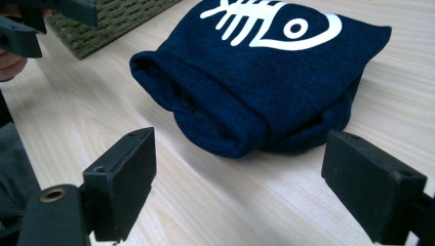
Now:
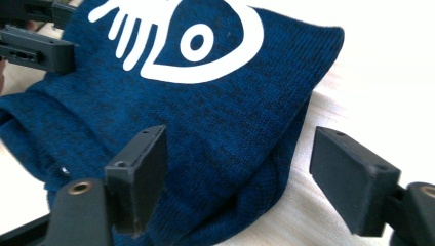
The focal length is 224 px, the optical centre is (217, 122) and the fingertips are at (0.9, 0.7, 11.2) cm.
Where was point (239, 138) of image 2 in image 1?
[328, 76]
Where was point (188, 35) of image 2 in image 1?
[288, 24]
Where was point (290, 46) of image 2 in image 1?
[360, 32]
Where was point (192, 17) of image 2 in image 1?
[292, 15]
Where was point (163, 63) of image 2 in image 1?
[270, 38]
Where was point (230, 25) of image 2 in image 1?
[319, 19]
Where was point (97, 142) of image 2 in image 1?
[217, 82]
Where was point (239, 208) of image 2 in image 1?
[325, 120]
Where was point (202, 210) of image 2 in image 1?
[303, 116]
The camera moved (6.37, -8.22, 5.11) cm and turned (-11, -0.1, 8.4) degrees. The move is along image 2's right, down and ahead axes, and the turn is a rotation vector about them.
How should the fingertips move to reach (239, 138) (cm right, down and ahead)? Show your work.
In image 1: (328, 76)
Lens distortion: small
Without the rotation = (328, 76) rotated by (11, 0.1, -8.4) degrees = (324, 11)
Disparity in y = 11 - 138 = -127 px
Pixels from centre = 11 - 122 = -111 px
Depth = (focal length × move down - pixels from centre × move ahead) / disparity = (224 × (-8.22) - (-111) × 5.11) / (-127) = (-1841.28 - (-567.21)) / (-127) = -1274.07 / (-127) = 10.0 cm
Right of the camera = (x - centre x) × depth / focal length = (239 - 217) × 10.0 / 224 = 1.0 cm
Down from the camera = (y - centre y) × depth / focal length = (138 - 122) × 10.0 / 224 = 0.7 cm
From the fingertips = (right, down, depth) - fingertips = (1.0, 0.7, 10.0) - (0.9, 0.7, 11.2) = (0.1, 0.0, -1.2) cm
Would the fingertips close on that exact spot? yes
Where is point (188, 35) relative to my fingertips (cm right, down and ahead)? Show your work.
In image 1: (288, 24)
Lens distortion: small
Without the rotation = (288, 24) rotated by (11, 0.1, -8.4) degrees = (277, -44)
Disparity in x = 277 - 188 = 89 px
Pixels from centre = 277 - 217 = 60 px
Depth = (focal length × move right - pixels from centre × move ahead) / disparity = (224 × 6.37 - 60 × 5.11) / 89 = (1426.88 - 306.6) / 89 = 1120.28 / 89 = 12.6 cm
Right of the camera = (x - centre x) × depth / focal length = (188 - 217) × 12.6 / 224 = -1.6 cm
Down from the camera = (y - centre y) × depth / focal length = (35 - 122) × 12.6 / 224 = -4.9 cm
From the fingertips = (right, down, depth) - fingertips = (-1.6, -4.9, 12.6) - (0.9, 0.7, 11.2) = (-2.5, -5.6, 1.4) cm
Would the fingertips close on that exact spot? no
